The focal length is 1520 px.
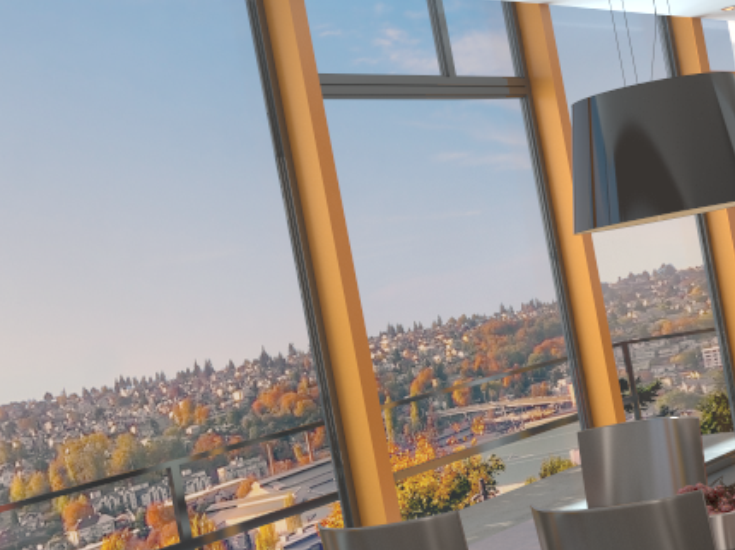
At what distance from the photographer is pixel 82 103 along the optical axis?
660 cm

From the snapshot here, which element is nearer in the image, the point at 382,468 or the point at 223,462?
the point at 223,462

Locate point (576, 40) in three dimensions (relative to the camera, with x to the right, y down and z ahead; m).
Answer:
(1.35, -1.52, 9.73)

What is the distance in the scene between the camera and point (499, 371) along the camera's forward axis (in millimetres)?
8544

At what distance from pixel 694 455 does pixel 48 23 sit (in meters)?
3.35

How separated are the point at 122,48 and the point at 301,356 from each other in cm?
166

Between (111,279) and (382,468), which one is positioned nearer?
(111,279)

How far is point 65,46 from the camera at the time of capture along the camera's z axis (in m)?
6.58

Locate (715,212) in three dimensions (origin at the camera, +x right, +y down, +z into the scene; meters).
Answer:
(2.47, -0.45, 10.60)

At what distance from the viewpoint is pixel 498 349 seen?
8.56 meters

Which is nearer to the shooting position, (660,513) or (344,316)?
(660,513)

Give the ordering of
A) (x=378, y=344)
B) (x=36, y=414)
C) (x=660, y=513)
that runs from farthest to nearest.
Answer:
(x=378, y=344), (x=36, y=414), (x=660, y=513)

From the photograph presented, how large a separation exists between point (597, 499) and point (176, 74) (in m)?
3.05

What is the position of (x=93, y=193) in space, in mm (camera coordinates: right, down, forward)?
(-1150, -341, 6567)

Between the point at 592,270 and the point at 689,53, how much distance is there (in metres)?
2.36

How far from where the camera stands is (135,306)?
6641mm

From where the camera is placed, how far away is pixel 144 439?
6556 mm

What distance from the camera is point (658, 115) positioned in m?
3.85

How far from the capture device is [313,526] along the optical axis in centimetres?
723

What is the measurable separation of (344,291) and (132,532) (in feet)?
5.30

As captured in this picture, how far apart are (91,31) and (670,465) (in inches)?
128

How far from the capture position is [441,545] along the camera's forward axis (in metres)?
3.77

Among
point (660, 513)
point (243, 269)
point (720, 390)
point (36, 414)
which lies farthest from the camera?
point (720, 390)
